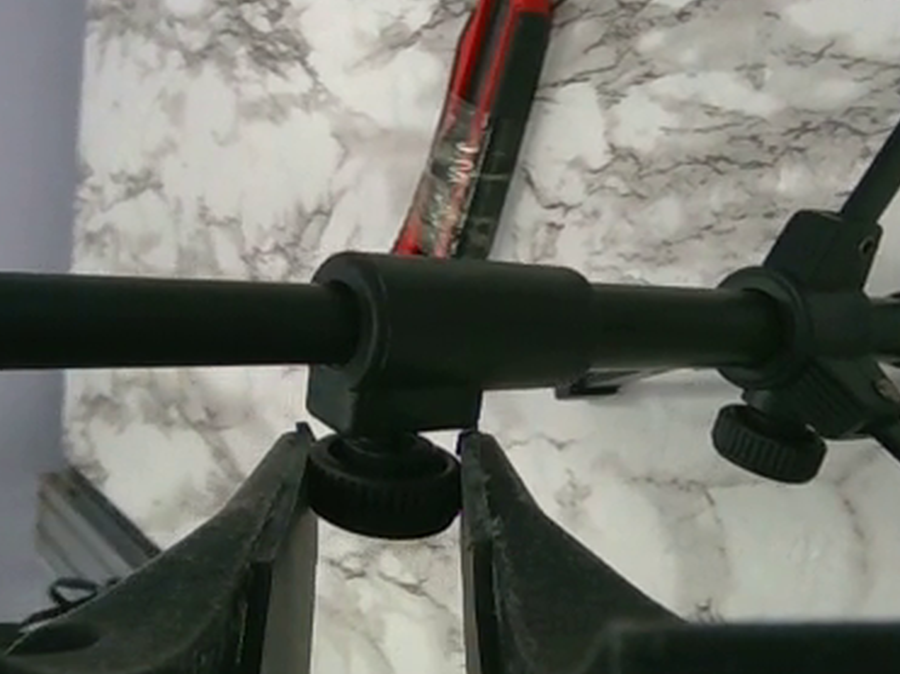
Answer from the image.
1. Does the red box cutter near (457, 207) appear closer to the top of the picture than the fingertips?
Yes.
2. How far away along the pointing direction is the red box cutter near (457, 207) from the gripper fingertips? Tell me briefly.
The red box cutter is 0.164 m ahead.
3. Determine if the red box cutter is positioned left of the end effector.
No
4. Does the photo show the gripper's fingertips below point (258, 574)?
No.
